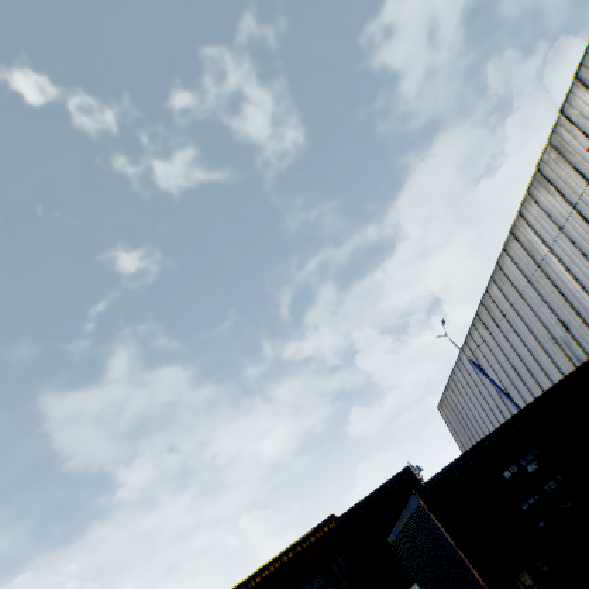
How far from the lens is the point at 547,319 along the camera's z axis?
24.1 metres

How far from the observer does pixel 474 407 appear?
126 ft

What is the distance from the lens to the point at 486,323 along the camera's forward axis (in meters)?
31.0

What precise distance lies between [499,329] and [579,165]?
13.3m

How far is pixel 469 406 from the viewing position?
3923cm

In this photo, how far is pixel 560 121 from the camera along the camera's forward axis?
62.7ft

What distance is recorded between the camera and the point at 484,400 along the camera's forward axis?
35.9 metres

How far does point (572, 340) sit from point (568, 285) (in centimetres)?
300

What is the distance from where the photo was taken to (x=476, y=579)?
7.51 m

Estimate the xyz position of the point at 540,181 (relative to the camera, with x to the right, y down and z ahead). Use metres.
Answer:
(11.65, -5.16, 21.36)

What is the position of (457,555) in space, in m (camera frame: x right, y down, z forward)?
(3.07, 4.90, 7.87)

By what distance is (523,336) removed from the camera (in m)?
27.0

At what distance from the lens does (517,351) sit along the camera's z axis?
28.2 metres

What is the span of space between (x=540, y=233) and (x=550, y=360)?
7.49 metres

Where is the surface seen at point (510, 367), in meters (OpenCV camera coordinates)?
(14.82, 5.09, 29.73)
